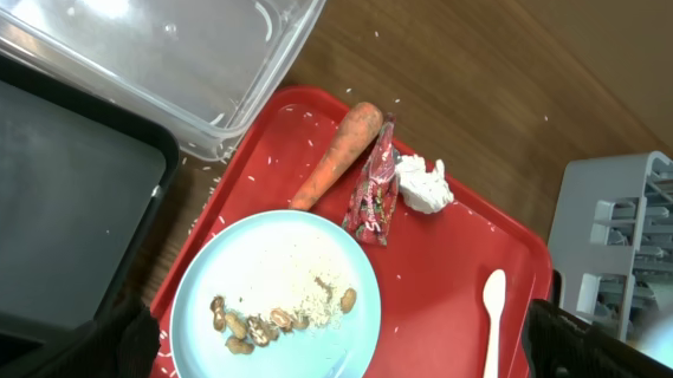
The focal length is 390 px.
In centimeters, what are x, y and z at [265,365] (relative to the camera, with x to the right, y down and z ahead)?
(-6.1, 15.3, 33.2)

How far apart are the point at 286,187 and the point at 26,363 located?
0.302 meters

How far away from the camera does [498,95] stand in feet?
1.642

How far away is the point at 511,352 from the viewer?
1.481 feet

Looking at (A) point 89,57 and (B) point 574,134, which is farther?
(B) point 574,134

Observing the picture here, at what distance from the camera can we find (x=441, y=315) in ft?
1.376

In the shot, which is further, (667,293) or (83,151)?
(667,293)

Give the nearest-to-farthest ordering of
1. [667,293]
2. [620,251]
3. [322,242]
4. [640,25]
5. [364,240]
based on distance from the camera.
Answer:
1. [322,242]
2. [364,240]
3. [620,251]
4. [667,293]
5. [640,25]

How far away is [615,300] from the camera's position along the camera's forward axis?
40.9cm

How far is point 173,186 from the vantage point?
324mm

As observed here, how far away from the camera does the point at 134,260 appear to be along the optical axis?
0.997ft

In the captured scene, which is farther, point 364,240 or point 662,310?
point 662,310

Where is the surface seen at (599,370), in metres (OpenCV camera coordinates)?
(0.047, 0.033, 0.068)

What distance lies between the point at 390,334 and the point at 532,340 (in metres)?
0.320

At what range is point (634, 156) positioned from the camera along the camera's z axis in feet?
1.513

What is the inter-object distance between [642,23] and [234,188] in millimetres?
564

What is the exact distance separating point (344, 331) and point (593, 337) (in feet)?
1.039

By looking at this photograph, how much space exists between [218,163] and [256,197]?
45 mm

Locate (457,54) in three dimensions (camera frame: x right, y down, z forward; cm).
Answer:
(15.2, -17.0, 48.0)

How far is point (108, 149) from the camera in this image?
1.006 ft

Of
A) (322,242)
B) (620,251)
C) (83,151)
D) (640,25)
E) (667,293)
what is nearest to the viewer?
(83,151)

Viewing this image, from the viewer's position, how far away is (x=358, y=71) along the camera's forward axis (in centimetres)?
41.8

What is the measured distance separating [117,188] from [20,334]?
0.119 metres
